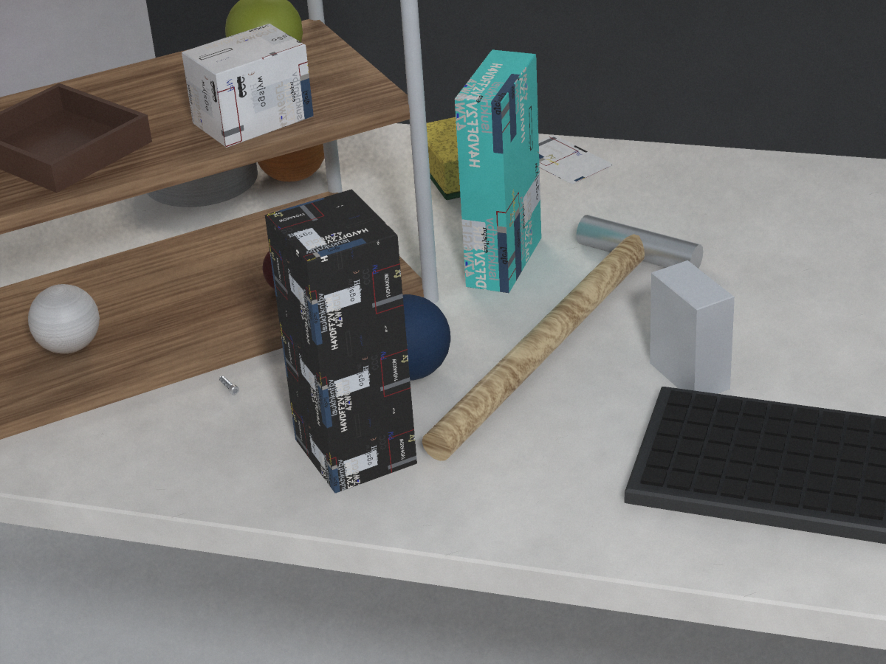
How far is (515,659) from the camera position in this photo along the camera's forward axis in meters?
1.993

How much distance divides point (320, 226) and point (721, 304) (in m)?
0.314

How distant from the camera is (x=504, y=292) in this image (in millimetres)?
1435

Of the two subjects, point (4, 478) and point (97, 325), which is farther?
point (97, 325)

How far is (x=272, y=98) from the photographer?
128.7 cm

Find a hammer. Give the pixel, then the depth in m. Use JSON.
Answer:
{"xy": [559, 323], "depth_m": 1.350}

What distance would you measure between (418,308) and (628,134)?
26.26 inches

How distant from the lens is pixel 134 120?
1.279 meters

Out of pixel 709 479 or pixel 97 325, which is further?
pixel 97 325

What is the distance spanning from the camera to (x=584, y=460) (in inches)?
48.84

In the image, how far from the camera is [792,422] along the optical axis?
1241 millimetres

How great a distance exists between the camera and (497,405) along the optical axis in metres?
1.283

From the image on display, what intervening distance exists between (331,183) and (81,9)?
7.638 feet

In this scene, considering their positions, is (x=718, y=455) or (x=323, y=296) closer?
(x=323, y=296)

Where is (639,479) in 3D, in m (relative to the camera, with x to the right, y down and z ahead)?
(0.140, 0.105, 1.197)

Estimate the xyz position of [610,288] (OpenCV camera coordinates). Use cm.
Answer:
(14.1, -3.7, 140.6)

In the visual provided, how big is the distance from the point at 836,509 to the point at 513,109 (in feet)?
1.403

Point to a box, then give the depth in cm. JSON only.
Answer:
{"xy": [691, 328], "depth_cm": 125.8}

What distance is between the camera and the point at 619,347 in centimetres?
135.7
